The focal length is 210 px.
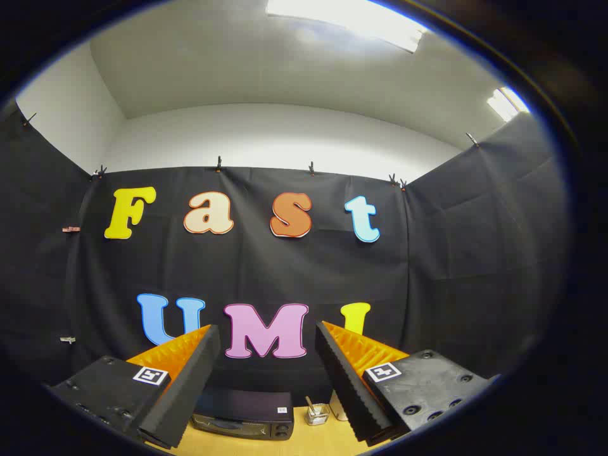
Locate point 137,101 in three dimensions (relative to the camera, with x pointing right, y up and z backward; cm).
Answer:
(-180.4, 177.2, -135.0)

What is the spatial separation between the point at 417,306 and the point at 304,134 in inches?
73.79

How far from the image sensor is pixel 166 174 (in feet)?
2.95

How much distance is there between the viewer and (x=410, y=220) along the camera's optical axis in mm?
1151

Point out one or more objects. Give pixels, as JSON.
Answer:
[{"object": "oven", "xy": [244, 414]}, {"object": "counter", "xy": [264, 446]}, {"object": "black cloth wall", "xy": [49, 254]}, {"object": "small jar", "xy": [316, 414]}]

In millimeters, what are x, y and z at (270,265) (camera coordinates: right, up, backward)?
(-142, -181, -863)

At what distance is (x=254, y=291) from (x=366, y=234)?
0.63 m

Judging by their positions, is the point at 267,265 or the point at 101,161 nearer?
the point at 267,265

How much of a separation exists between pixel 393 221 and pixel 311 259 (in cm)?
56.9

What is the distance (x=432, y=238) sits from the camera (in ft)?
3.20

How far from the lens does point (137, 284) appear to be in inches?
26.09

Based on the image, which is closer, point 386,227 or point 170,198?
point 170,198

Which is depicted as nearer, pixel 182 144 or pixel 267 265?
pixel 267 265

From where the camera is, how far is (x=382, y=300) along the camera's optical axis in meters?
0.93

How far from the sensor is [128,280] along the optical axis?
654 millimetres

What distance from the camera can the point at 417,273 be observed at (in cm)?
99.4

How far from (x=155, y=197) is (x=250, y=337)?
888mm

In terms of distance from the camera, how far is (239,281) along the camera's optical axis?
2.649 feet
